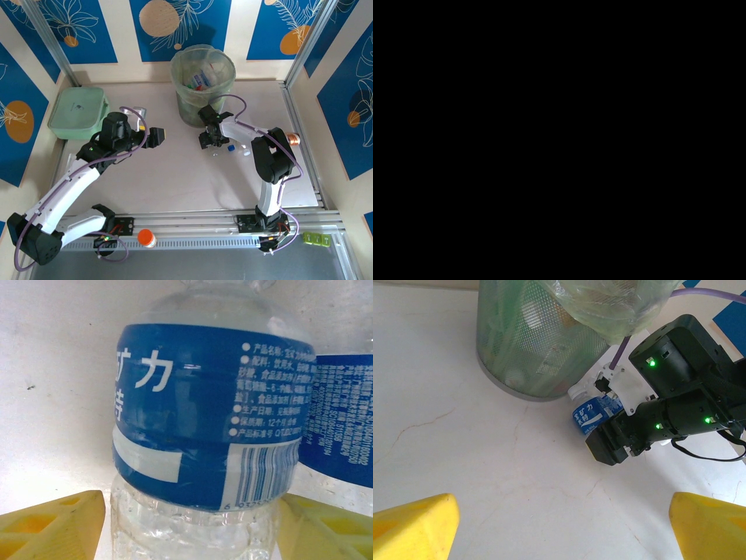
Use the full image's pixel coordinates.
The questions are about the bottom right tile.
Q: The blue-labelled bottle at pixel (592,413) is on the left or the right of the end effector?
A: Pretty sure it's right.
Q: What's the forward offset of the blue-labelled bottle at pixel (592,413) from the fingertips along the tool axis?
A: 29.1 centimeters more.
